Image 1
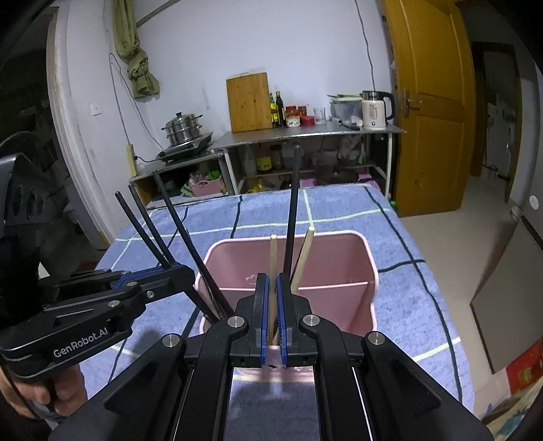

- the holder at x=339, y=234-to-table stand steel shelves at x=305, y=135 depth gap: 0.903 meters
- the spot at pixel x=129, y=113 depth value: 1.157 meters
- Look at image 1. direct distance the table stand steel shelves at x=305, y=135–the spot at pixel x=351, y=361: 1.168 meters
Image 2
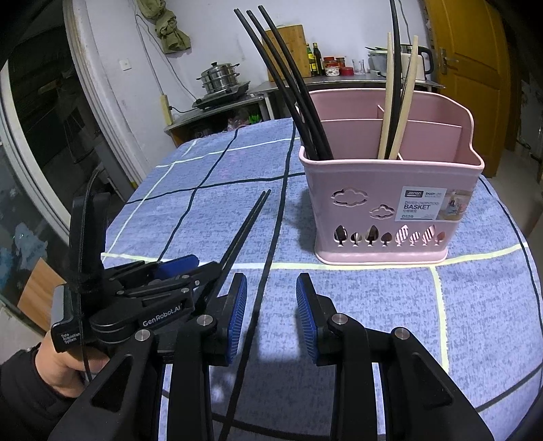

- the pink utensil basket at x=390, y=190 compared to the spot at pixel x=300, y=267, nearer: The pink utensil basket at x=390, y=190
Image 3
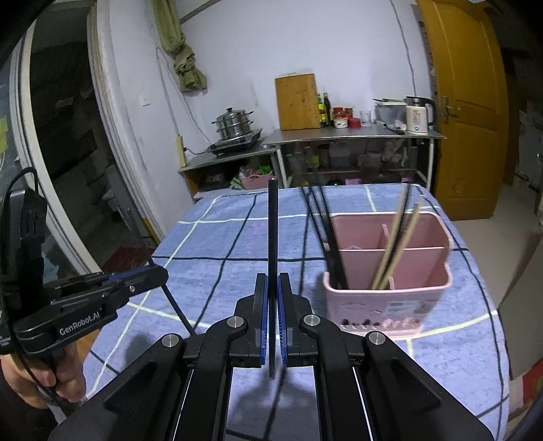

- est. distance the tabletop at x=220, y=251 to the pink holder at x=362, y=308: 0.340 meters
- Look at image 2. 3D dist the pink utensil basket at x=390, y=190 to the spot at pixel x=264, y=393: 0.177 meters
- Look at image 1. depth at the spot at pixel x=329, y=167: 1.408 meters
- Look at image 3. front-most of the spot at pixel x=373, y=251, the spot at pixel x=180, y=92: The spot at pixel x=373, y=251
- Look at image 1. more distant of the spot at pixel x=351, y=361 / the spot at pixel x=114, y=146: The spot at pixel x=114, y=146
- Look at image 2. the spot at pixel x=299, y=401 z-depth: 0.111 meters
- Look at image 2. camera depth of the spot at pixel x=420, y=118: 0.152 meters
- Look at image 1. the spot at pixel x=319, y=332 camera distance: 0.070 meters
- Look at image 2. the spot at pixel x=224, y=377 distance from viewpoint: 0.136 meters
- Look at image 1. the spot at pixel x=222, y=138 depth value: 1.347 meters
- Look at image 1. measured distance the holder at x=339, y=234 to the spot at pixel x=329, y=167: 1.324 meters
